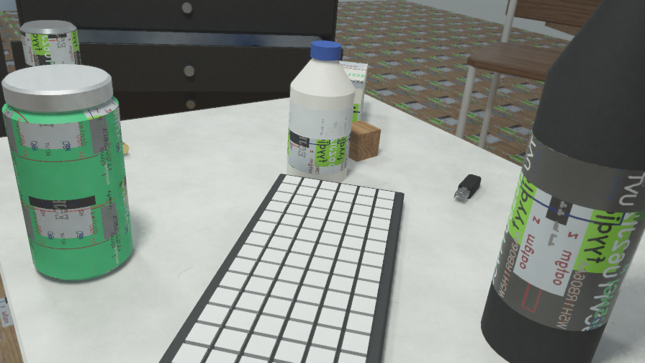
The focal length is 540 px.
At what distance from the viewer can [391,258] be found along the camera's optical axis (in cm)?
43.2

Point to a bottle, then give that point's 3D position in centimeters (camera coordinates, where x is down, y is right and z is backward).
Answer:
(320, 117), at (-6.4, -0.2, -53.0)

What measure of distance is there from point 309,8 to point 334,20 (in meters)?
0.088

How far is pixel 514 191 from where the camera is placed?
0.591m

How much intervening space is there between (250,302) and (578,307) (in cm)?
20.8

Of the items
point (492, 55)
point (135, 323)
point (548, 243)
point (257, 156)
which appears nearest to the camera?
point (548, 243)

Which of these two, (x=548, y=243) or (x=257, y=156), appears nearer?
(x=548, y=243)

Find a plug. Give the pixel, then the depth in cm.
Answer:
(468,187), 56.1 cm

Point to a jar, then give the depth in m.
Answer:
(69, 168), 0.354 m

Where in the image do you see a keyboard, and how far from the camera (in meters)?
[301,280], 0.397 meters

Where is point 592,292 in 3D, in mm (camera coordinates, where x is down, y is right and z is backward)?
(66, 160, -317)

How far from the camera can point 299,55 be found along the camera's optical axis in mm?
1452

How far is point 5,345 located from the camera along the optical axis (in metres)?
1.137

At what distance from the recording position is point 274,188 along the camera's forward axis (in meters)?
0.525

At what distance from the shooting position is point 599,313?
1.074ft

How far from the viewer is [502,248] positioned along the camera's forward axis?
355mm

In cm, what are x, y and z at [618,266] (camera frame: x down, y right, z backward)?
(5.0, 17.3, -31.2)

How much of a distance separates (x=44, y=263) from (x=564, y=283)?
0.352 meters

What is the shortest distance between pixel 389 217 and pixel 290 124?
0.149 m

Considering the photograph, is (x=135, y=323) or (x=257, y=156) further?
(x=257, y=156)

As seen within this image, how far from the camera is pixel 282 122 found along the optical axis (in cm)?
72.8
